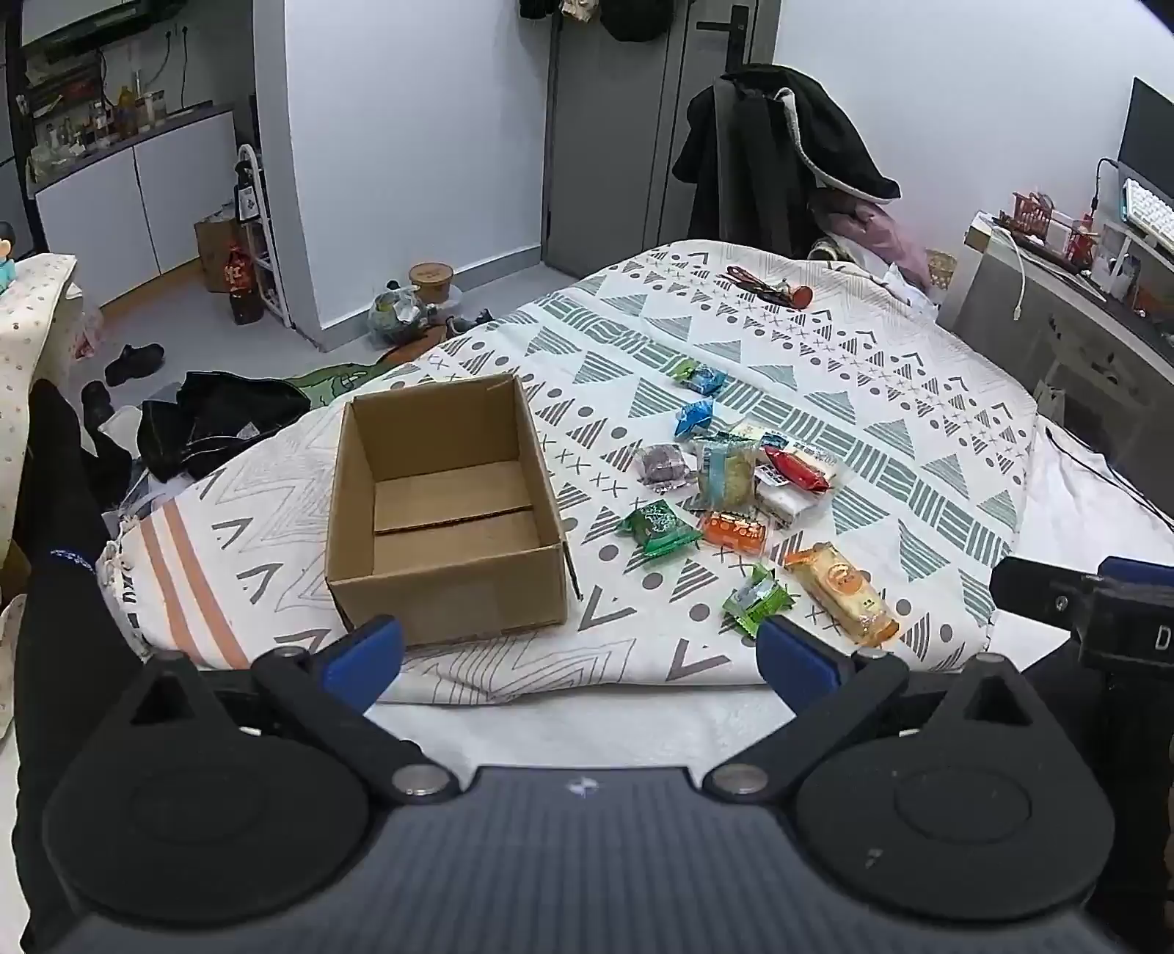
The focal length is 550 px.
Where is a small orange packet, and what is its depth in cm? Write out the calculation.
Position in the image: (734, 529)
Opposite edges: (701, 525), (765, 541)
Size in the image = √((765 − 701)² + (541 − 525)²) = 66 px
Real size ≈ 5.6 cm
Depth = focal length × real size ÷ size in the image = 550 × 5.6 ÷ 66 = 46.7 cm
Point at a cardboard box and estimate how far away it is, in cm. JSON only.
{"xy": [448, 514], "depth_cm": 47.8}
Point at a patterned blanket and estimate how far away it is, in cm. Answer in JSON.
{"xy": [918, 456], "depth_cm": 55.6}
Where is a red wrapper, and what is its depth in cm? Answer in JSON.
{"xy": [797, 469], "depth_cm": 47.4}
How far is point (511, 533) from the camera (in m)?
0.46
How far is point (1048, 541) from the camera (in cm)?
48.5
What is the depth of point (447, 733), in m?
0.34
